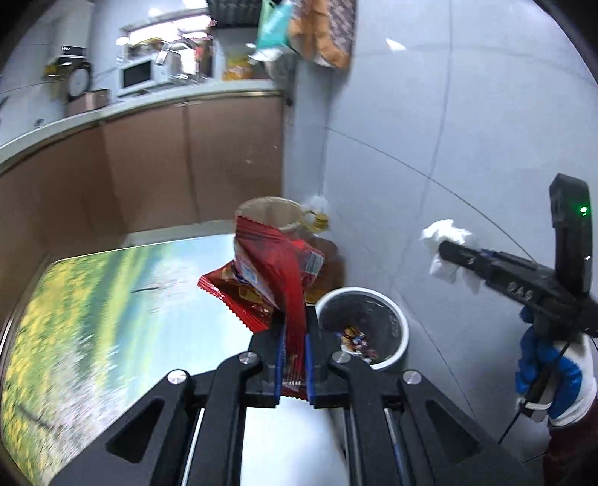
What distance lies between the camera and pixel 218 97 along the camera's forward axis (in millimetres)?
832

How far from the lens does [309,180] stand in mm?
1012

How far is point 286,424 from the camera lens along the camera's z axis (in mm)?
185

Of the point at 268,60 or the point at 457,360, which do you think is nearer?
the point at 457,360

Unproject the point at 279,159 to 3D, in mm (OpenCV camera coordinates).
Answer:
(-96, -416, 1093)

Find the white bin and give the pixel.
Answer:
(402, 337)

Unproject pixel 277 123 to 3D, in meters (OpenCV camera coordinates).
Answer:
(-0.097, -0.561, 0.980)

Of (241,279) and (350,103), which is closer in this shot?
(241,279)

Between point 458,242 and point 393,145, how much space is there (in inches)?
16.81

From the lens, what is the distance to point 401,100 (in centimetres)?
44.1

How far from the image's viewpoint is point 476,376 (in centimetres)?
30.0

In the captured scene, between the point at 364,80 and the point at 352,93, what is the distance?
8.6 cm

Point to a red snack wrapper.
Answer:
(274, 277)

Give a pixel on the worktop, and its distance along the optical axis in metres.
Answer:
[110,300], 0.285 metres

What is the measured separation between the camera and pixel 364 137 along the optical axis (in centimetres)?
64.0

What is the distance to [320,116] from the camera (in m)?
0.848

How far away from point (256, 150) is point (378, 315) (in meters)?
0.889

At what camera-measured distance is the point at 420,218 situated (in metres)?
0.468

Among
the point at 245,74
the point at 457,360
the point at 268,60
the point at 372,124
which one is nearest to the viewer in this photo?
the point at 457,360

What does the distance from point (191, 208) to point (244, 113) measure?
55.0cm
